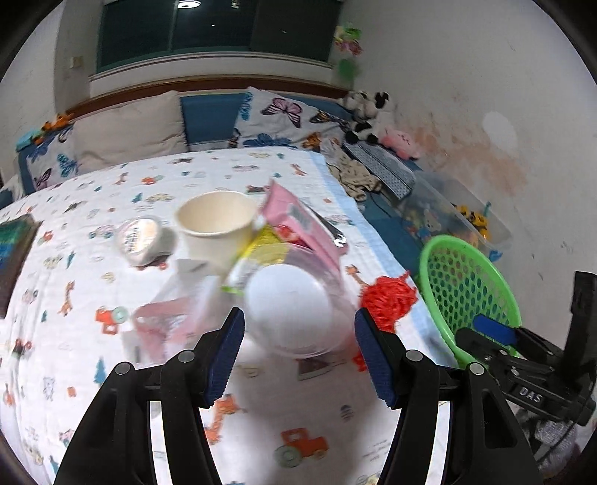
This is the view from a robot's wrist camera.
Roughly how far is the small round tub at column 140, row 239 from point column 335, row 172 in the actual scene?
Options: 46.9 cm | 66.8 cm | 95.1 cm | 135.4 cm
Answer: 95.1 cm
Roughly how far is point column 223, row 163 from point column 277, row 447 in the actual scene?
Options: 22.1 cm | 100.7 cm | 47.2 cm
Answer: 47.2 cm
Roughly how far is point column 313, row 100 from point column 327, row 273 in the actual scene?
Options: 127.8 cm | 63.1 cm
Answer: 127.8 cm
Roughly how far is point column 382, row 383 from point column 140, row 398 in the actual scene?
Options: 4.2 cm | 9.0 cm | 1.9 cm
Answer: 9.0 cm
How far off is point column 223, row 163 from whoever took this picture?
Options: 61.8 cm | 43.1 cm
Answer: 43.1 cm
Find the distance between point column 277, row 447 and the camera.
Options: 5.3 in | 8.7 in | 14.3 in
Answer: 5.3 in
